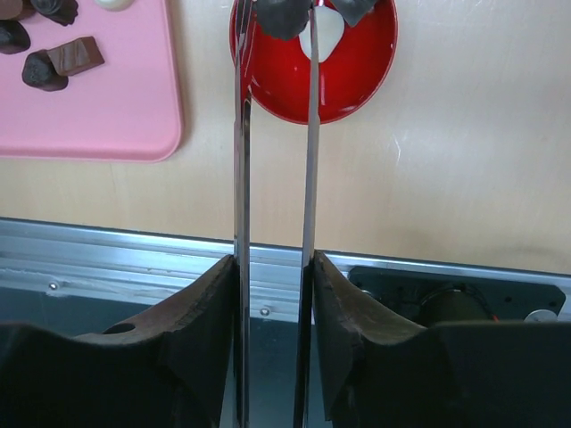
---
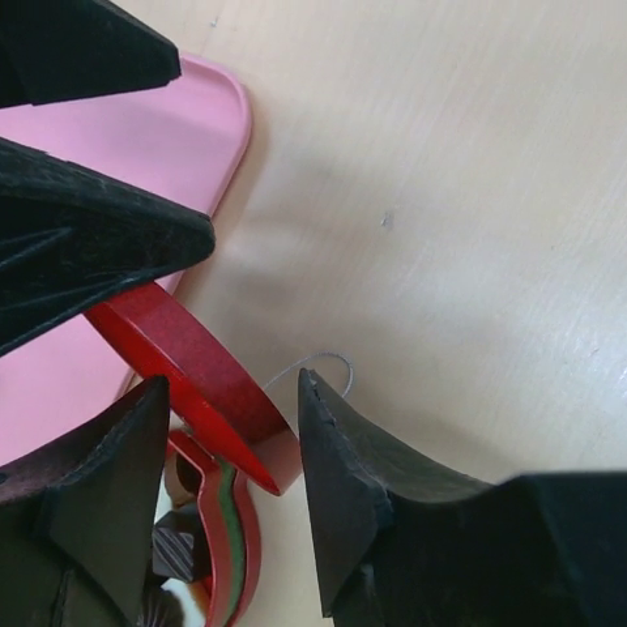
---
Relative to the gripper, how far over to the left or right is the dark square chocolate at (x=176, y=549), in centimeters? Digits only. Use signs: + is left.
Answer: +2.8
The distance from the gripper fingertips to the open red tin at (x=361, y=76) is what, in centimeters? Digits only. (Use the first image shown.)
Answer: 16.4
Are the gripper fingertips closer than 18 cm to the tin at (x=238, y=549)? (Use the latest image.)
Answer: yep
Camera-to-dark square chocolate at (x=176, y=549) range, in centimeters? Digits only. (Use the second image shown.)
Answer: 23.0
